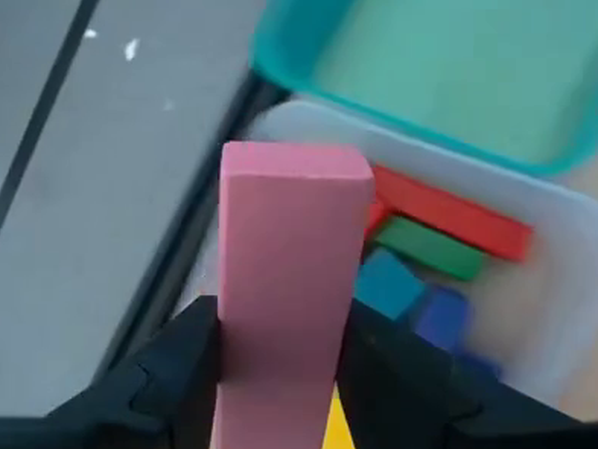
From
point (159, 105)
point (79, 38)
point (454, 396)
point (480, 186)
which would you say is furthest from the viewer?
point (79, 38)

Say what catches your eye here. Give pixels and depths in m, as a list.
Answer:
- pink bar (292,296): 0.087 m

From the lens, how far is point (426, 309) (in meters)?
0.188

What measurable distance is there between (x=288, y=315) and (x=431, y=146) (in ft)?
0.326

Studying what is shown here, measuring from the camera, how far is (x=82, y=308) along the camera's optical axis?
130.2cm

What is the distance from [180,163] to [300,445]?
46.43 inches

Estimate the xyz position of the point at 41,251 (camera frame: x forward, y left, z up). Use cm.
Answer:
(136.7, 76.0, -8.0)

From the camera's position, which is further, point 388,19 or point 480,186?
point 388,19

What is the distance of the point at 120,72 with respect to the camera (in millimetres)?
1320

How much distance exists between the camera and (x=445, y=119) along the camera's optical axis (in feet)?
0.754

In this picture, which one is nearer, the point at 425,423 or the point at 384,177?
the point at 425,423

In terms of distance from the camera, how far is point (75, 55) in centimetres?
138.2

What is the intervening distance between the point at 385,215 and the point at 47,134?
145.3 centimetres

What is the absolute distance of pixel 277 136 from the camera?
0.629ft

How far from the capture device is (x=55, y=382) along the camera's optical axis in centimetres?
131.8

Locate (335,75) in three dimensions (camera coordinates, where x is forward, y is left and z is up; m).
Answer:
(0.246, -0.017, 0.072)

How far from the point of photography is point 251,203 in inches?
3.06

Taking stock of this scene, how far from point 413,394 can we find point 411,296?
5.06 inches
